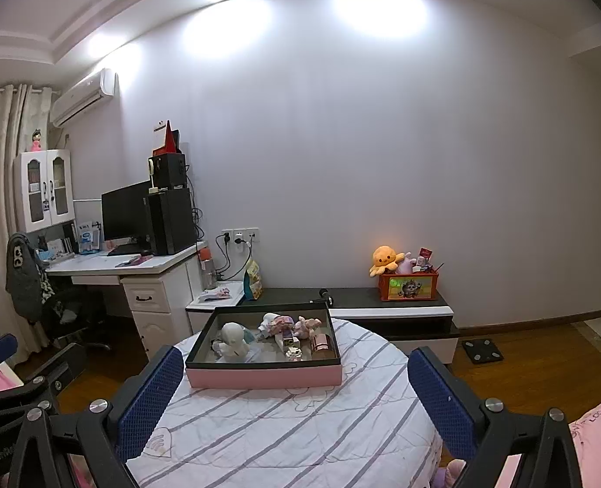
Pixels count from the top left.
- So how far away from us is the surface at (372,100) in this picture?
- Roughly 140.2 cm
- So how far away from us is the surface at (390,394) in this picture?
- Roughly 38.3 cm
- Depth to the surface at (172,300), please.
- Roughly 129.5 cm
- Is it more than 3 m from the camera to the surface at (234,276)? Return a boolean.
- False
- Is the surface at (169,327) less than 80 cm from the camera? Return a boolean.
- False
